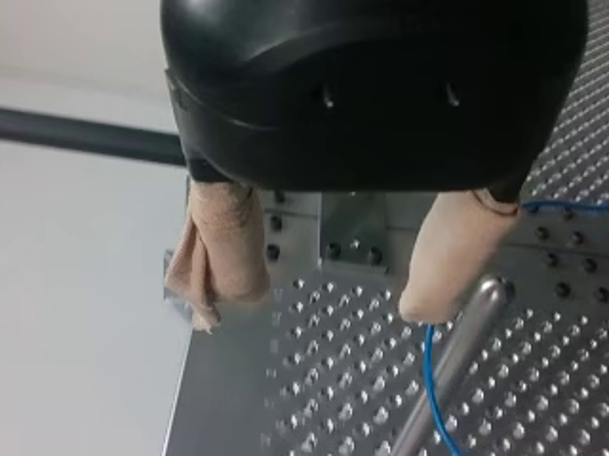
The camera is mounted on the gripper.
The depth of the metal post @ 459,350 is 20.6 cm.
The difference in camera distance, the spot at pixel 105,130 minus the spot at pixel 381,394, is 18.8 cm.
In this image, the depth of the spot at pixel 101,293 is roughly 120.3 cm.
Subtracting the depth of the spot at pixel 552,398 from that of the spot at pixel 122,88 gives 135.1 cm.
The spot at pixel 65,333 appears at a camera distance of 112.3 cm.
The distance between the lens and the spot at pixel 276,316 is 36.5 cm.
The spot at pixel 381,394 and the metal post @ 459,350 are 13.8 cm apart.
